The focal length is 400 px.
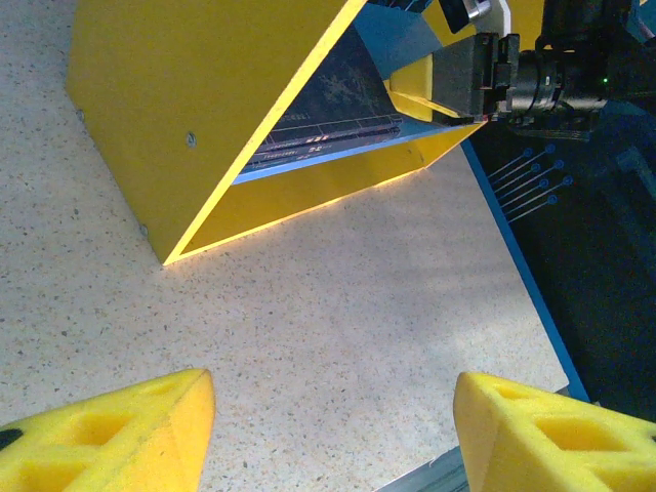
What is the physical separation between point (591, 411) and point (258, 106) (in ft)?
0.645

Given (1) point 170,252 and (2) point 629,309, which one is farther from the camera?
(2) point 629,309

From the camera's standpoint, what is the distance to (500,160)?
846 mm

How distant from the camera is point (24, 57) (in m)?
0.370

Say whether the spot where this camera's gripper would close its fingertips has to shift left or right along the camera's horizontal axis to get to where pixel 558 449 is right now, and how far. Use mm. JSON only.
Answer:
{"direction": "right", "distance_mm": 33}

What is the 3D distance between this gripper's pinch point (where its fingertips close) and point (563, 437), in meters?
0.047

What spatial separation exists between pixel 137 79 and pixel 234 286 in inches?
7.81

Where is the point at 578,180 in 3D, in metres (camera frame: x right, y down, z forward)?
(0.463, -0.119, 0.730)

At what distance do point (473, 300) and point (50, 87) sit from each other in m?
0.595

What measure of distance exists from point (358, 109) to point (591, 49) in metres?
0.203

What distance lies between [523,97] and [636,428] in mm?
338

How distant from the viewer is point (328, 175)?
1.748 ft

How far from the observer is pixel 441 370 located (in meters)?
0.512

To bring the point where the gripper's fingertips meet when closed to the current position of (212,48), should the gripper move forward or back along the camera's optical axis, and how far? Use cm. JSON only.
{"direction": "forward", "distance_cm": 13.0}

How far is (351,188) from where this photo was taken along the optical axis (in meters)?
0.550

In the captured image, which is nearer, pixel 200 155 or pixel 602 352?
pixel 200 155

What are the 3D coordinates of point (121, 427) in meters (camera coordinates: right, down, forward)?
(-0.036, 0.032, 0.069)

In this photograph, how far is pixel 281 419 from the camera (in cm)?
36.2

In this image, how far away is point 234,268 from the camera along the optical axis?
0.402 m

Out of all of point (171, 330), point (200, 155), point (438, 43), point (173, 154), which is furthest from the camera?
point (438, 43)

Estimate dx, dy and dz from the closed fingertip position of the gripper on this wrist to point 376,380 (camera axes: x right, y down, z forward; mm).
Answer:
(53, 117, 351)

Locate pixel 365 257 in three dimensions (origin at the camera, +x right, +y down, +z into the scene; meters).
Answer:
(0.049, 0.016, 0.521)

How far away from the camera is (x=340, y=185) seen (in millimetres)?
540

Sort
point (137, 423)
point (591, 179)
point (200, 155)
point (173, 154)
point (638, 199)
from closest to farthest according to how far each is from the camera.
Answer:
point (137, 423) → point (200, 155) → point (173, 154) → point (638, 199) → point (591, 179)

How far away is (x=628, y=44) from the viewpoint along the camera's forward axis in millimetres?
308

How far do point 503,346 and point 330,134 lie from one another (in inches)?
18.70

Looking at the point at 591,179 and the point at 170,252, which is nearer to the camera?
the point at 170,252
